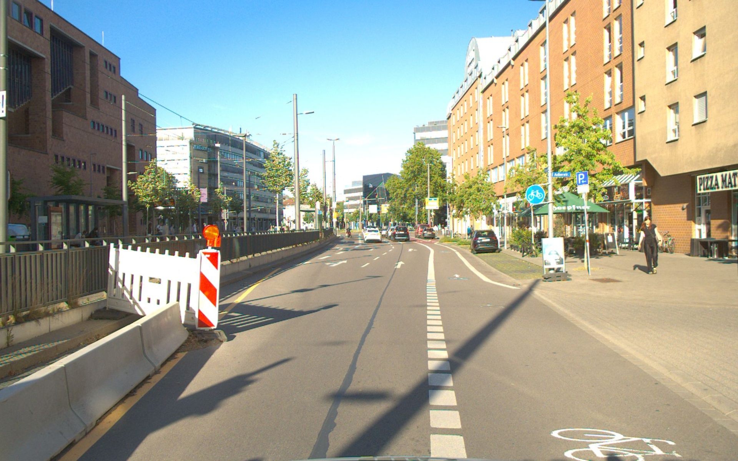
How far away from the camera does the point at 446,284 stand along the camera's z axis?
18771 mm

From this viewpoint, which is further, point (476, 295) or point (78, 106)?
point (78, 106)

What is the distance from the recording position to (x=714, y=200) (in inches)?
1143

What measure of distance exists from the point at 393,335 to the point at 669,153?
26130mm

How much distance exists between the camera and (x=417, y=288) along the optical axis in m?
17.1

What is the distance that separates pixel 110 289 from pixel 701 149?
2626 cm

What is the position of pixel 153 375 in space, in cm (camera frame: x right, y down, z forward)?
(-227, 146, 637)

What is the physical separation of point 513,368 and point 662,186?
30.6m

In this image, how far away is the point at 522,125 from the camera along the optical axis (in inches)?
2372

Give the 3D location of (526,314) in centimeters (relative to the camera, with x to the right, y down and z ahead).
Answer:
(290, 160, 1193)

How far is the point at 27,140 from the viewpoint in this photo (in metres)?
57.1

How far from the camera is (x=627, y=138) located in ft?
122

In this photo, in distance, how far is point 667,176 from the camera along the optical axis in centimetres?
3336

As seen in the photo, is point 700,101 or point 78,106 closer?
point 700,101

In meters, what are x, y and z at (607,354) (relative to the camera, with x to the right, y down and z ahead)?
(2.96, 1.55, 7.91)

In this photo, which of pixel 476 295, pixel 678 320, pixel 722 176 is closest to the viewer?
pixel 678 320

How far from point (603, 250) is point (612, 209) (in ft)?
30.3

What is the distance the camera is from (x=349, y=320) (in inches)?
420

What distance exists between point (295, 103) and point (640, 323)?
33.7 m

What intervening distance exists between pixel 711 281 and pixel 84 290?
14962 mm

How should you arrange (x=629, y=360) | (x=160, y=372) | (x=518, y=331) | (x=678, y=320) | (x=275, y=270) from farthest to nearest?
1. (x=275, y=270)
2. (x=678, y=320)
3. (x=518, y=331)
4. (x=629, y=360)
5. (x=160, y=372)

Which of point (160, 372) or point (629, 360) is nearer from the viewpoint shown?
point (160, 372)

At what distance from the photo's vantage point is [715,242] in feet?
90.5
